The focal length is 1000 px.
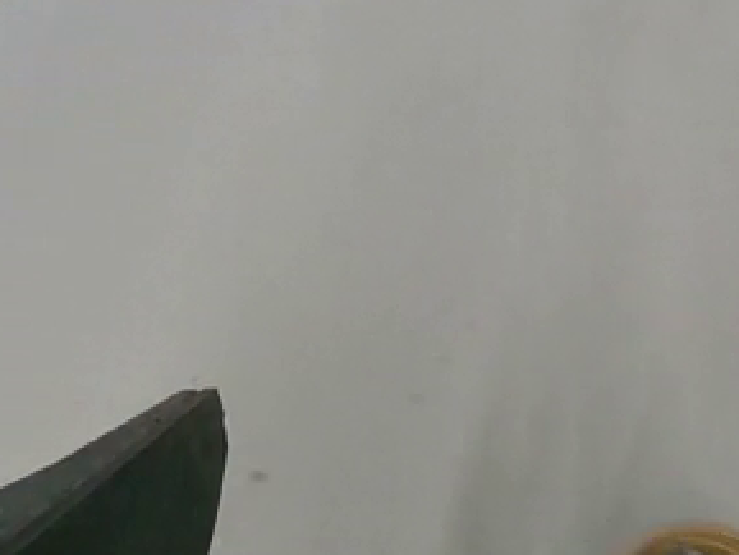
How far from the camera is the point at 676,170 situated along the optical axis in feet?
1.085

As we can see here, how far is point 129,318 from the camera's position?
35.6 cm

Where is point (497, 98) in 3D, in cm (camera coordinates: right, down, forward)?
(4.6, -6.4, 35.8)

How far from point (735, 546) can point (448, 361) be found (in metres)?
0.105

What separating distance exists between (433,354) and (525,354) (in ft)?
0.098

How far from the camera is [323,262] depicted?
13.67 inches

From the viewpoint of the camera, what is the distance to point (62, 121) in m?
0.396

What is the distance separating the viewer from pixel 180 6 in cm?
40.6

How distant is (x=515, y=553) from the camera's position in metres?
0.294

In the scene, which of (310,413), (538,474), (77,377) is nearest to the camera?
(538,474)

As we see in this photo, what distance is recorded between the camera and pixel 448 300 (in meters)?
0.331

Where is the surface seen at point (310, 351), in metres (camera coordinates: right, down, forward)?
(-0.019, 0.025, 0.335)

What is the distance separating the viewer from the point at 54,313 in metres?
0.363

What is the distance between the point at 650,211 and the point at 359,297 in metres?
0.102

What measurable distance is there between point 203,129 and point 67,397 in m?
0.108

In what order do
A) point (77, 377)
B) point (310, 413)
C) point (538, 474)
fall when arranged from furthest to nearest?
point (77, 377)
point (310, 413)
point (538, 474)

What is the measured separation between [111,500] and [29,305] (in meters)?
0.272

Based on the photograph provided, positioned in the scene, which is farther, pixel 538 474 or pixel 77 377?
pixel 77 377

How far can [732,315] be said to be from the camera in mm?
306

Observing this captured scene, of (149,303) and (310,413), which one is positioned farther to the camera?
(149,303)

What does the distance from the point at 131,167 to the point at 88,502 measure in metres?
0.289

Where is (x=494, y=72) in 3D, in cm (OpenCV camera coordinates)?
(4.6, -7.4, 36.2)
